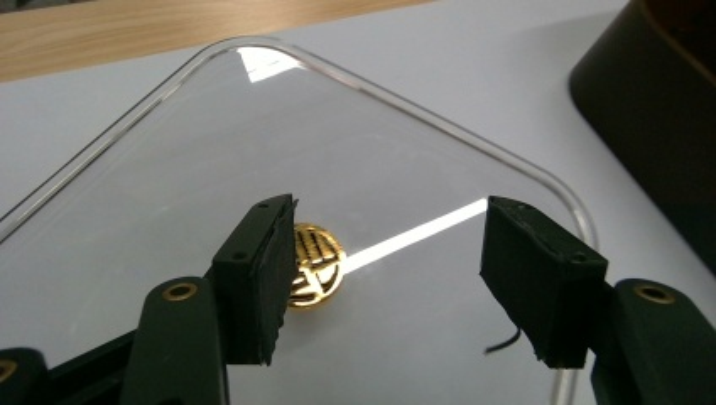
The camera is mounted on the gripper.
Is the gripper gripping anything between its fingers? No, the gripper's fingers are open and not gripping anything.
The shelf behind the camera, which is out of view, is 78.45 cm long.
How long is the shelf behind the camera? The shelf behind the camera is 78.45 cm long.
Tell me how far into the scene the spot at pixel <473, 129> sits, measured from the camera. I need it in cm. Round it. Say it as you would aloud. twenty-three centimetres
How far into the scene is the spot at pixel <434, 132>, counting from the camera (cm)? Round it. Say it as you would aloud. twenty-three centimetres
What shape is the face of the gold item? Round
Depth check: is the gold knob seen at <313, 267> in front of the spot at pixel <470, 51> from the camera's point of view? Yes or no? yes
Please compare the spot at pixel <152, 149> and the spot at pixel <529, 370> and say which is nearer to the camera. the spot at pixel <529, 370>
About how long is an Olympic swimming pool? 50 metres
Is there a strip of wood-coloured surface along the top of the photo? Yes, there is.
